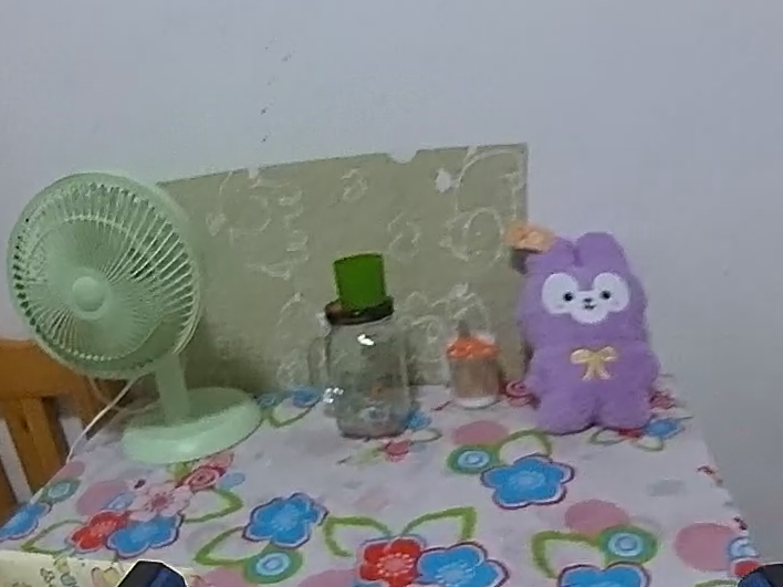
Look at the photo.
Taking x as the pixel column, increasing rightward, which object would argmax over x return: the green desk fan @ 105,272 or the purple plush toy @ 584,312? the purple plush toy
Imagine showing someone this image flipped left-to-right; which object would they see farther right, the green desk fan @ 105,272 or the purple plush toy @ 584,312? the green desk fan
